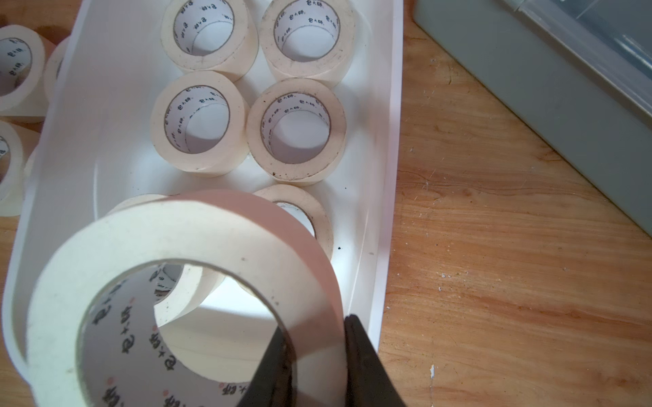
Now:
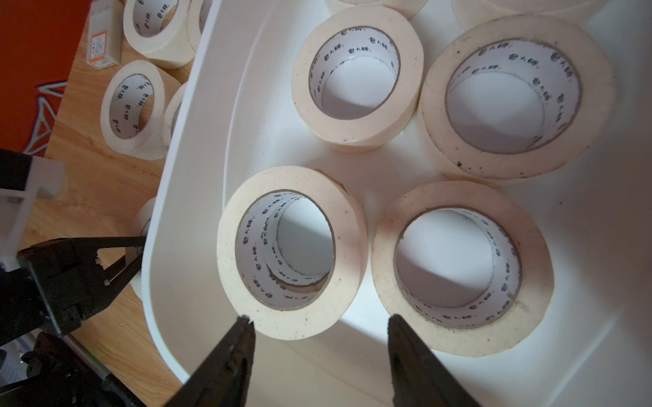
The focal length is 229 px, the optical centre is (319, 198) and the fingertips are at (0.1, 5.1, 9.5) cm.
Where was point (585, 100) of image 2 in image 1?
[333, 126]
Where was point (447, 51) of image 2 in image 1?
[257, 101]
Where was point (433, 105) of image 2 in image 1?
[254, 137]
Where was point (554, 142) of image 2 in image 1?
[321, 152]
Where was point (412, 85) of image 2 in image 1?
[239, 125]
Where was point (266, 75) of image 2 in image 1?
[131, 123]
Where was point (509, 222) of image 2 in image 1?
[305, 205]
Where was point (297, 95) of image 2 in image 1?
[155, 139]
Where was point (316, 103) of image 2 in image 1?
[173, 143]
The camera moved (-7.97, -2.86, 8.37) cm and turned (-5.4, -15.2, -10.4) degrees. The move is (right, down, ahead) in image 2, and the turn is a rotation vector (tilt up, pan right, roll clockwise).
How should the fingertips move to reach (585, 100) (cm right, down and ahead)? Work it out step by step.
Match in image 1: (333, 126)
Lens distortion: small
With the camera's turn undone = (333, 126) rotated by (5.4, 15.2, 10.4) degrees = (414, 106)
Disparity in x = 414 - 585 = -171 px
Pixels from centre = 414 - 319 = 95 px
Depth = (focal length * move right - pixels from centre * move ahead) / disparity = (229 * (-7.97) - 95 * 8.37) / (-171) = (-1825.13 - 795.15) / (-171) = -2620.28 / (-171) = 15.3 cm
Right of the camera: about 17.9 cm
Down from the camera: about -6.1 cm
Offset = (right, down, depth) - fingertips = (17.9, -6.1, 15.3) - (0.1, 5.1, 9.5) = (17.8, -11.2, 5.8) cm
Between the fingers? no
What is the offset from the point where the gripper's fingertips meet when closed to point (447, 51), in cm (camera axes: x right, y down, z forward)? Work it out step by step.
Match in image 1: (257, 101)
Lens distortion: small
With the camera's turn undone = (257, 101) rotated by (5.4, 15.2, 10.4) degrees = (338, 73)
Disparity in x = 338 - 447 = -109 px
Pixels from centre = 338 - 319 = 19 px
Depth = (focal length * move right - pixels from centre * move ahead) / disparity = (229 * (-7.97) - 19 * 8.37) / (-109) = (-1825.13 - 159.03) / (-109) = -1984.16 / (-109) = 18.2 cm
Right of the camera: about 10.2 cm
Down from the camera: about -11.0 cm
Offset = (right, down, depth) - fingertips = (10.2, -11.0, 18.2) - (0.1, 5.1, 9.5) = (10.1, -16.1, 8.7) cm
Between the fingers? no
